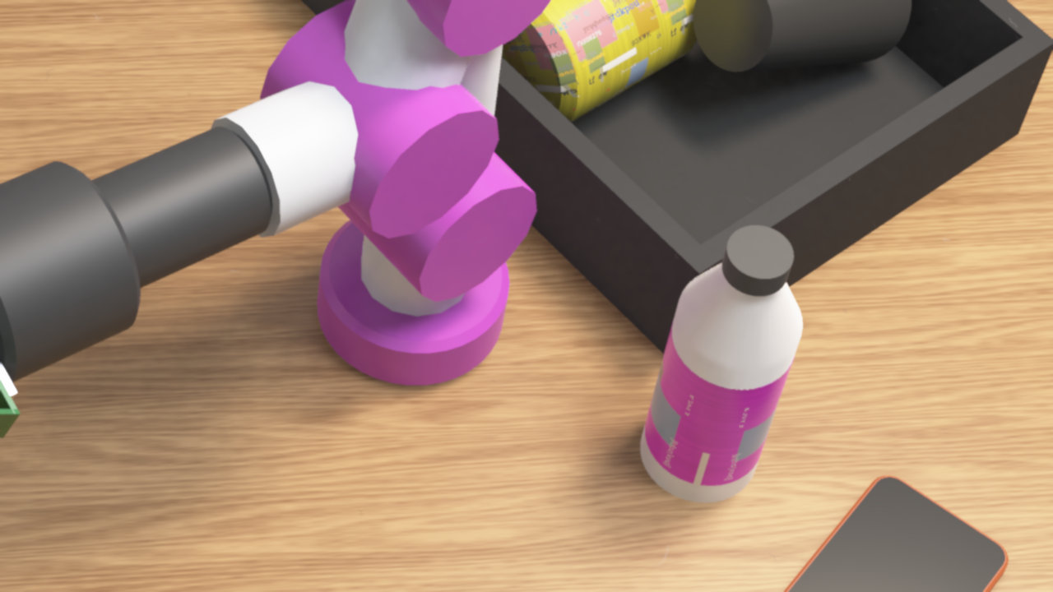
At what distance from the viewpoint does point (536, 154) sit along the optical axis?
1.355 meters

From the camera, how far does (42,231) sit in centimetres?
105.0

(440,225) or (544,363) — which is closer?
(440,225)

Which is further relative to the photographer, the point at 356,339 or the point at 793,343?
the point at 356,339

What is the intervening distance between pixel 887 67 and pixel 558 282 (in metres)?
0.245

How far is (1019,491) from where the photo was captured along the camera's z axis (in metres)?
1.330

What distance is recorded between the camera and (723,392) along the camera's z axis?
123.0 centimetres

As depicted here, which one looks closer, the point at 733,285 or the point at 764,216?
the point at 733,285

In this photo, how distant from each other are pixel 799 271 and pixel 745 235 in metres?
0.192

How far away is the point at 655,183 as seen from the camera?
4.647 feet

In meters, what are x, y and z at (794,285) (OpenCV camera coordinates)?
(0.138, -0.005, 1.390)

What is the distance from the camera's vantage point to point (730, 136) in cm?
144.2

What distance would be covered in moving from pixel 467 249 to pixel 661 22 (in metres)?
0.213

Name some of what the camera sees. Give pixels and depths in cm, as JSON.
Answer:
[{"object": "bottle", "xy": [723, 370], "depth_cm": 121.7}]

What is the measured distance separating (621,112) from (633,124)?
10 millimetres

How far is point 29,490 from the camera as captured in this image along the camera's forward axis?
1262 mm

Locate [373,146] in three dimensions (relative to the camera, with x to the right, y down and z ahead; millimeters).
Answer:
(-64, -62, 1125)

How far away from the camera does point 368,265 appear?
1.300 meters
